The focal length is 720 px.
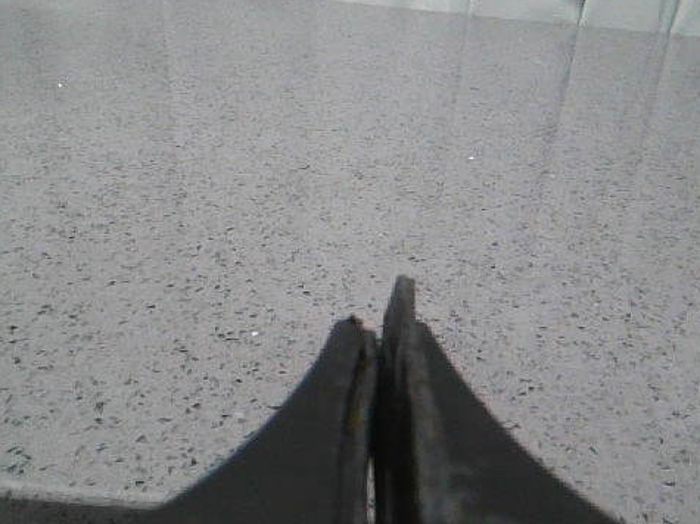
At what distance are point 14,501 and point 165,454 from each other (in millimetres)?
37

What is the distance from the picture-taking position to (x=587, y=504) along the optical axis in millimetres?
71

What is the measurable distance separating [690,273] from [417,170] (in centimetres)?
14.3

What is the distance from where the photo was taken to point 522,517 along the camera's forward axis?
6.7cm

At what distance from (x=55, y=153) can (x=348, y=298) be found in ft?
0.61

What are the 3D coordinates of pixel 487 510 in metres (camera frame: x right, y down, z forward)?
(0.013, 0.023, 0.068)

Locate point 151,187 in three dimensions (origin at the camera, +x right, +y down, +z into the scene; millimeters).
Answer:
(-92, -35, 340)

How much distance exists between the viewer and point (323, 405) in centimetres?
9.0

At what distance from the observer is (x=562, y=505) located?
0.07 metres

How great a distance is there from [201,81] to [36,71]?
103 mm

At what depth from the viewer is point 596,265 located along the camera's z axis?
11.94 inches

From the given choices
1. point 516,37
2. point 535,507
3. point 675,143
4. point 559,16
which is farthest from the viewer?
point 559,16

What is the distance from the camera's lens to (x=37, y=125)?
1.296 ft

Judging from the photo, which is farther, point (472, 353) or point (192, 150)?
point (192, 150)

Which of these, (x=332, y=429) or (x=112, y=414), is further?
(x=112, y=414)

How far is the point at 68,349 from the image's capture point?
0.24 m

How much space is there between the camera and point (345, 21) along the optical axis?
66.5 cm

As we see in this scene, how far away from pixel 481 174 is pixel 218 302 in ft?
0.57

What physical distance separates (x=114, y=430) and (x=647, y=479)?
14.9 cm

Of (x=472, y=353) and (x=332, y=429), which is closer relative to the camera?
(x=332, y=429)

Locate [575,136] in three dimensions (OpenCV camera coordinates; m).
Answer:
(0.140, -0.078, 0.439)

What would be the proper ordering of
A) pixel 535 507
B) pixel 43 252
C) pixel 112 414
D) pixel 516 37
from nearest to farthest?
pixel 535 507 < pixel 112 414 < pixel 43 252 < pixel 516 37

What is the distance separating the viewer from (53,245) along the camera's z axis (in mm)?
292
